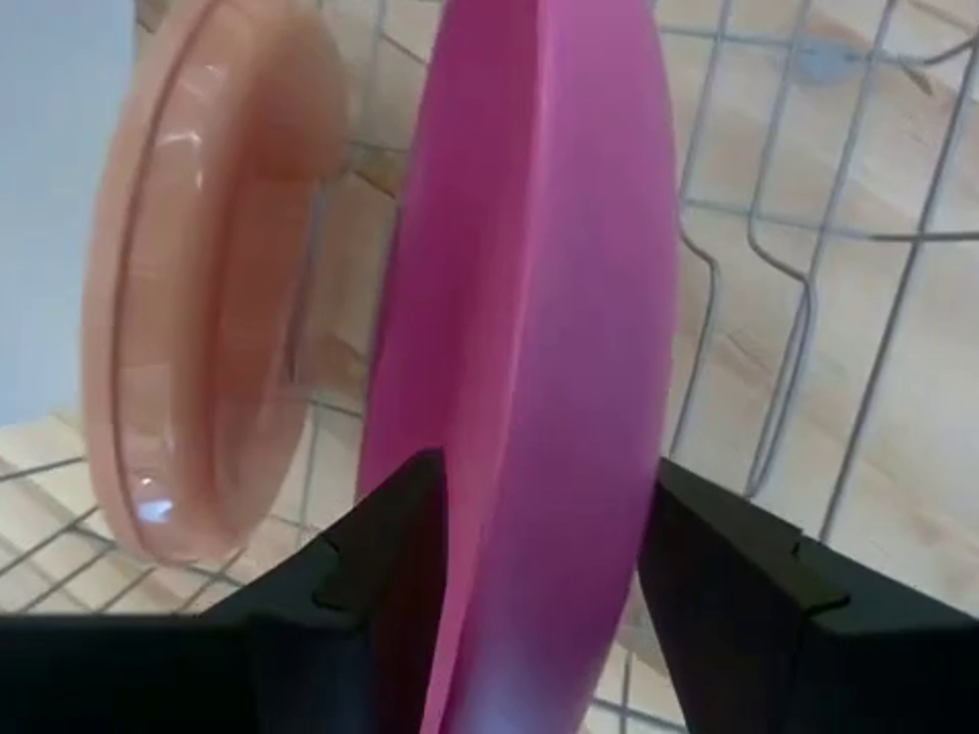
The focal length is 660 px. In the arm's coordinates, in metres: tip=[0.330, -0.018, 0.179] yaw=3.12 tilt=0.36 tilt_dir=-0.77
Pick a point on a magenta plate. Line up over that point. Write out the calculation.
Magenta plate: at (535, 304)
Spot straight below the gripper: (546, 483)
Gap right in the image ≈ 0.005 m
Gap up in the image ≈ 0.030 m
Image right, in the arm's axes = (cos(yaw), sin(yaw)) = (cos(3.12), sin(3.12)) = (-1.000, 0.022)
Image up, in the arm's axes = (-sin(yaw), cos(yaw)) = (-0.022, -1.000)
Move = gap right × image right + gap up × image up = 0.005 × (-1.000, 0.022) + 0.030 × (-0.022, -1.000) = (-0.006, -0.030) m
New position = tip + move = (0.330, -0.018) + (-0.006, -0.030) = (0.324, -0.048) m
Distance to move = √((-0.006)² + (-0.030)²) = 0.031 m
Lined up already (within 0.02 m)? 0.031 ≥ 0.02, so no
